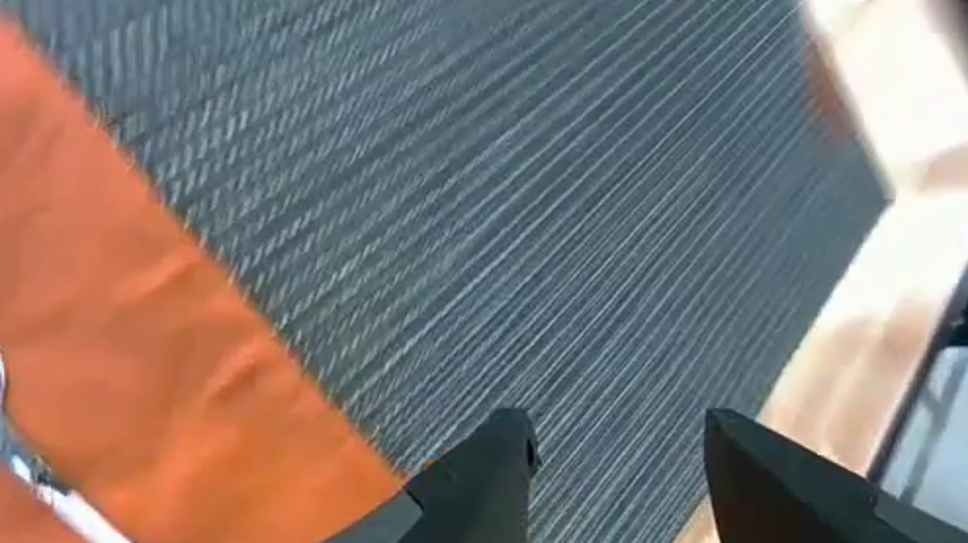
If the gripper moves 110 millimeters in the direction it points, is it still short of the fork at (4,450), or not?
No
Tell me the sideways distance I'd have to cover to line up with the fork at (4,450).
161 millimeters left
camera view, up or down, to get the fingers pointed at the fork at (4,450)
Down
